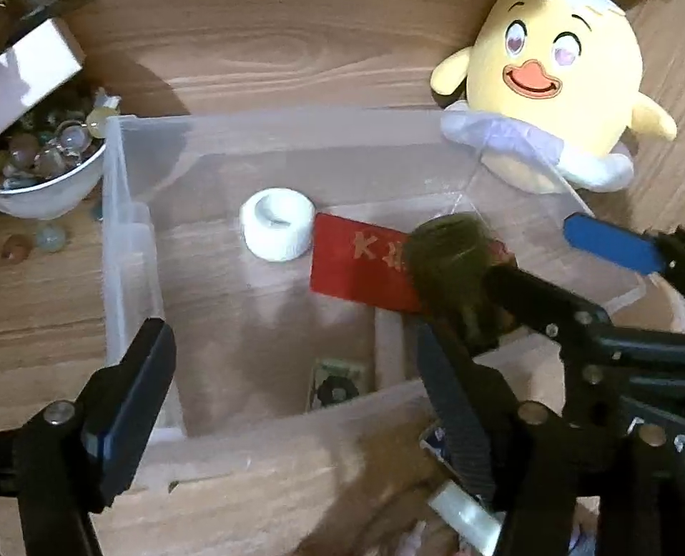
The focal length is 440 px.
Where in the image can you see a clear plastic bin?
[132,252]

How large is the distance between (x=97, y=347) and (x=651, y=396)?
0.760 feet

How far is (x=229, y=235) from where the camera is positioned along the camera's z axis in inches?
10.11

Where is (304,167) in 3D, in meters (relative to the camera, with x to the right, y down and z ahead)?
(-0.022, -0.066, 0.255)

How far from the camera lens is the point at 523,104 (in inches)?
11.38

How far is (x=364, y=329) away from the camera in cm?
24.1

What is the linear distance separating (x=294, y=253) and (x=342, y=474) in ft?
0.406

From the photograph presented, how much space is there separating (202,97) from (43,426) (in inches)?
11.27

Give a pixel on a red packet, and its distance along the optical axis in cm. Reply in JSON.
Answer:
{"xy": [355, 263], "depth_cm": 23.7}

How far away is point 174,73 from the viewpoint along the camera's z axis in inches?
10.64

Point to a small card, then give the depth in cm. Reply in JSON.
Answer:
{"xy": [333, 384], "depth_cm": 19.9}

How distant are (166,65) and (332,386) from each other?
0.779 feet

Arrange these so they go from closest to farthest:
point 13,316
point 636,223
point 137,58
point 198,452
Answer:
1. point 198,452
2. point 13,316
3. point 137,58
4. point 636,223

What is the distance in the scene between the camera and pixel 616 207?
370 millimetres

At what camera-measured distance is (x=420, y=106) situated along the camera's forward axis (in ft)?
1.315

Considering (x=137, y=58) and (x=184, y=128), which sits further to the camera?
(x=137, y=58)

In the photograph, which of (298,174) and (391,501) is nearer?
(391,501)

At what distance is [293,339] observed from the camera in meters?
0.228

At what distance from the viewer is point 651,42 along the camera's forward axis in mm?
279

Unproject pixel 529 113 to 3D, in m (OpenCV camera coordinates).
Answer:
(0.141, -0.115, 0.288)

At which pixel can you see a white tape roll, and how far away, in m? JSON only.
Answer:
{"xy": [275, 225], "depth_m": 0.236}
